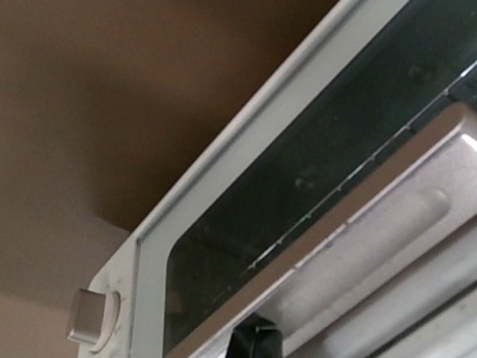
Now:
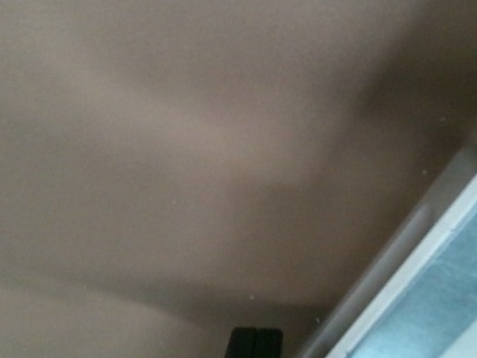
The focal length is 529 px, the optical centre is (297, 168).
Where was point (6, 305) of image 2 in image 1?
out of view
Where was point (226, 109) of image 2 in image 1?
out of view
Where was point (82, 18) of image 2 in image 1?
out of view
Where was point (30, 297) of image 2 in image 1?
out of view
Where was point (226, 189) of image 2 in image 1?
out of view
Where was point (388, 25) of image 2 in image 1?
out of view
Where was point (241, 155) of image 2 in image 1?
out of view
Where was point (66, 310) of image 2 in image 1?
out of view
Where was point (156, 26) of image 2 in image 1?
out of view
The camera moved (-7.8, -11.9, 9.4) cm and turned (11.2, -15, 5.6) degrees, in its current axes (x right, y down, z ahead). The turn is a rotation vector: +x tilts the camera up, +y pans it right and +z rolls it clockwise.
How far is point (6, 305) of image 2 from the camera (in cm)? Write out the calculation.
Match in image 1: out of view, so can't triangulate
Depth by eye ≈ 17.0 cm
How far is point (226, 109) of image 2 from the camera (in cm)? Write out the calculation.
Match in image 1: out of view, so can't triangulate
Depth by eye ≈ 14.0 cm
